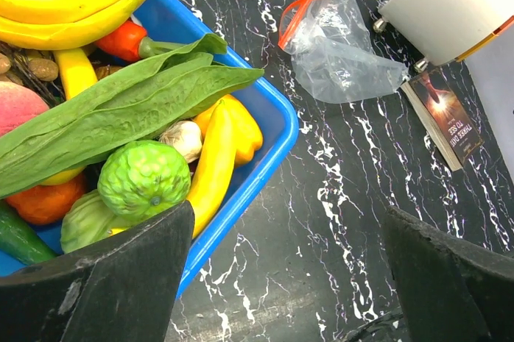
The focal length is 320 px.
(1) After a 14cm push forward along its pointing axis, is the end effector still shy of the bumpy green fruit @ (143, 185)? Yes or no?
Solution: no
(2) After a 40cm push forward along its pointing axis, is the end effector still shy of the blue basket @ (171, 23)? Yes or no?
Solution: no
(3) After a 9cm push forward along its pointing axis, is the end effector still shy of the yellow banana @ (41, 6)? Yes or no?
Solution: yes
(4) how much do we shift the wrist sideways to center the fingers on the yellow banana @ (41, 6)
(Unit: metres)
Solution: left 0.196m
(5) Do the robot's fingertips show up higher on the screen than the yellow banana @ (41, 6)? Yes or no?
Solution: no
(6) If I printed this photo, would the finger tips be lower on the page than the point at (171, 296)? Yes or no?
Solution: no
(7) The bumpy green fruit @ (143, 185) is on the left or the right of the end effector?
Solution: left
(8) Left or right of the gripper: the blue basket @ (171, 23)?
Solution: left
